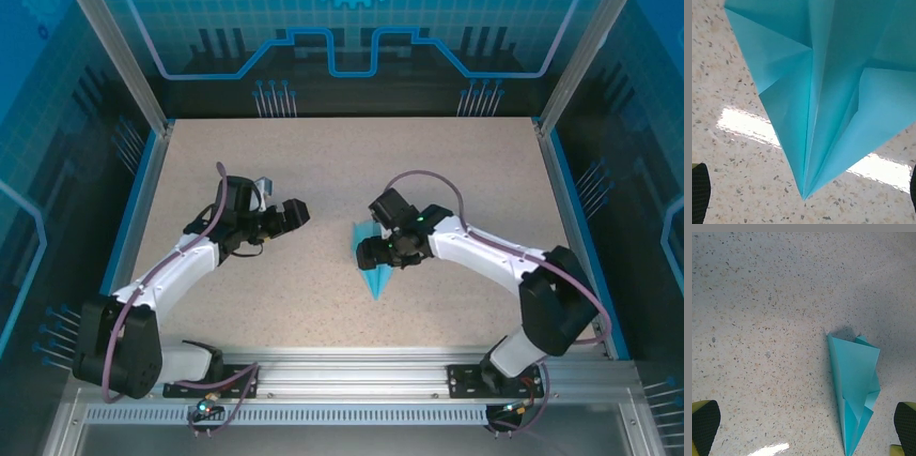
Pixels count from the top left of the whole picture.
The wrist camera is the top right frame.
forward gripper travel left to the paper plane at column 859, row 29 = 2.4 inches
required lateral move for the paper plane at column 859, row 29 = Right
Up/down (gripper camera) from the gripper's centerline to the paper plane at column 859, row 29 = Up
